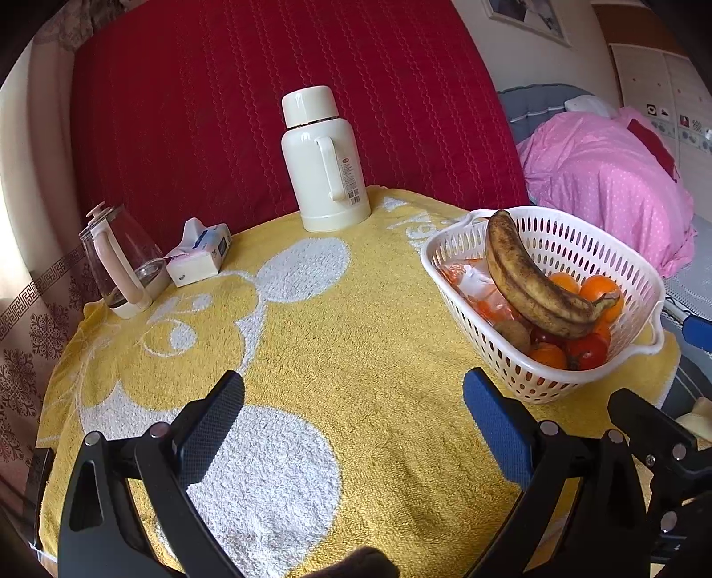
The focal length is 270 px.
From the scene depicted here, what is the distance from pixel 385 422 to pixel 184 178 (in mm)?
900

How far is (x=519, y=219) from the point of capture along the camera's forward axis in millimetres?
215

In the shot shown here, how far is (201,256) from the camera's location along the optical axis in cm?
38.5

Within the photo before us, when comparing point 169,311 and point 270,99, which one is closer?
point 169,311

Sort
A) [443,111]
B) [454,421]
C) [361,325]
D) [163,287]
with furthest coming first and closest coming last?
1. [443,111]
2. [163,287]
3. [361,325]
4. [454,421]

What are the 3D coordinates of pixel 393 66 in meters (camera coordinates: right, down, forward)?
(0.146, -0.821, 0.726)

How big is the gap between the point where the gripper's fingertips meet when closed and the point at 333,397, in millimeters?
72

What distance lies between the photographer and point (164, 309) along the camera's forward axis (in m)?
0.35

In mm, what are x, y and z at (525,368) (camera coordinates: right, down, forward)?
(73, 32, 97)

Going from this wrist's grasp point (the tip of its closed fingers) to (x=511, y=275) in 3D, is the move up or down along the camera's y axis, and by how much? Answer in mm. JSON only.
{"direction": "up", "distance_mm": 45}

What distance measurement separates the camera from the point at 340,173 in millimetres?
367

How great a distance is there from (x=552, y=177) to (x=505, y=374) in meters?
1.22

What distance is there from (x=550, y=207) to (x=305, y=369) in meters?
1.23

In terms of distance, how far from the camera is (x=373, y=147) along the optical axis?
806 mm

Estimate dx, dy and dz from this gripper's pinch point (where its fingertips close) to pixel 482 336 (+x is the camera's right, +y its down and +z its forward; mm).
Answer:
(69, -12, 3)

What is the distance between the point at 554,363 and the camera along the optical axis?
12.5cm

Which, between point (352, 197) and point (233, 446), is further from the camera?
point (352, 197)

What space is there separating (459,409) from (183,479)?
0.16m

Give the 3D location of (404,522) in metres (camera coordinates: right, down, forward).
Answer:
(0.027, 0.121, 0.105)

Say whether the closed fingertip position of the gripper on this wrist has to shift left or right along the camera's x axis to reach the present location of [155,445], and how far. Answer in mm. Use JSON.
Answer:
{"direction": "left", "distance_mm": 58}

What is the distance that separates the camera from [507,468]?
65 mm

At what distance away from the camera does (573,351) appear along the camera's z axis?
12.4 cm

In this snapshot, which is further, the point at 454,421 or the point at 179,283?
the point at 179,283

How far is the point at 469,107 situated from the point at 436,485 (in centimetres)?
115.5

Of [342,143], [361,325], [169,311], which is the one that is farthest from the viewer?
[342,143]

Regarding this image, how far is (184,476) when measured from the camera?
56mm

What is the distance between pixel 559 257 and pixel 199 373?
36.7 cm
